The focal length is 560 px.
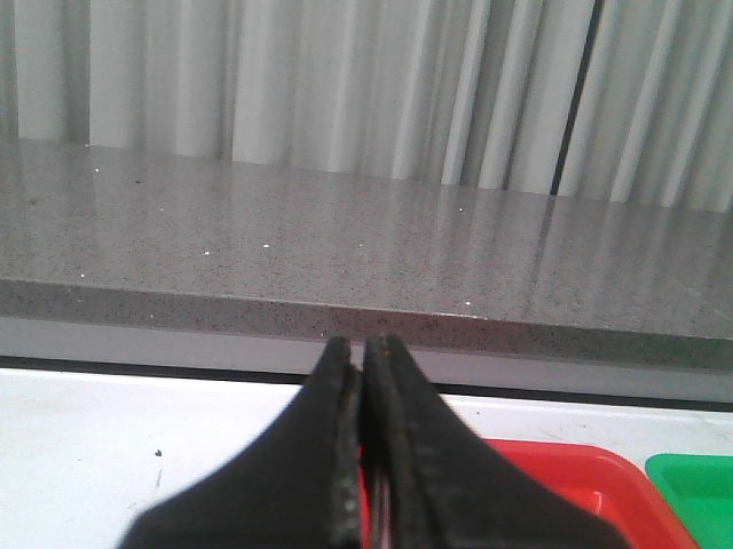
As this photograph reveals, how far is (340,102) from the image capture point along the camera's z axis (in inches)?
45.31

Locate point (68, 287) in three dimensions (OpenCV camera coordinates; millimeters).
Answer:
(-288, 37, 545)

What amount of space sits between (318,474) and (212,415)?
50.3 centimetres

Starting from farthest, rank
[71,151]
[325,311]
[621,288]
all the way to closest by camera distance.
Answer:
[71,151], [621,288], [325,311]

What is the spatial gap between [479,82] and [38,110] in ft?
2.918

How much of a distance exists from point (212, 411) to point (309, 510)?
516mm

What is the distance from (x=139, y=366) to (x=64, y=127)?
765 millimetres

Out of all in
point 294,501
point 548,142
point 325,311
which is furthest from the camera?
point 548,142

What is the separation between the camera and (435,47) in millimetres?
1147

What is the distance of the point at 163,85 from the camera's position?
1.145 metres

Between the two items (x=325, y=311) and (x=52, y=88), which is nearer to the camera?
(x=325, y=311)

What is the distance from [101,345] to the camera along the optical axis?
1.884ft

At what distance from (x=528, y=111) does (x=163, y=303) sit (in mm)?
927

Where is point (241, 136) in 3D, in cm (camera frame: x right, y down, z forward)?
(-26.2, -23.3, 116.7)

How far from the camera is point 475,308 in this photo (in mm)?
606

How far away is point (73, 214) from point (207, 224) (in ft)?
0.550

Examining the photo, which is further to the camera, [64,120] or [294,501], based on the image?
[64,120]

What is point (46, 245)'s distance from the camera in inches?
24.59

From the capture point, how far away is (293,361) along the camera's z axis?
23.34 inches

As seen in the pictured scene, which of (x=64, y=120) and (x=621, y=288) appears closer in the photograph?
(x=621, y=288)

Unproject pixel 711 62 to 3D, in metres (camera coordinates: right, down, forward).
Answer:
(0.715, -0.388, 1.175)

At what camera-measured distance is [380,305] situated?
583mm

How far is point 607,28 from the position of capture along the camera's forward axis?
114.9cm
